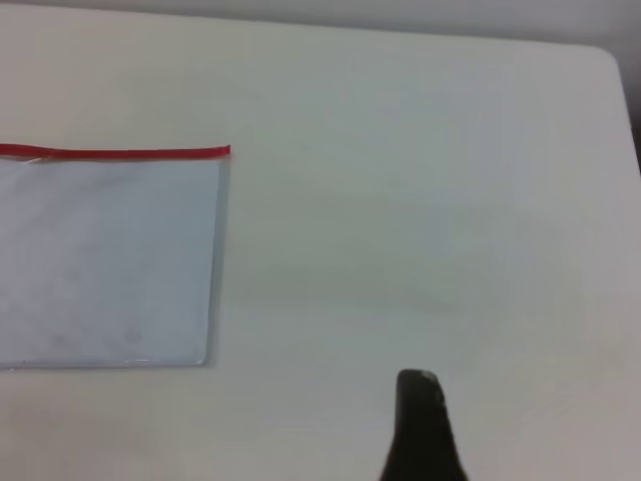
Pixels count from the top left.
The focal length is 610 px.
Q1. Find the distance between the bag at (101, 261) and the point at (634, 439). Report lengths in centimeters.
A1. Roughly 48.7 cm.

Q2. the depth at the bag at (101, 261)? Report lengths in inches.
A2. It's about 22.7 in away.

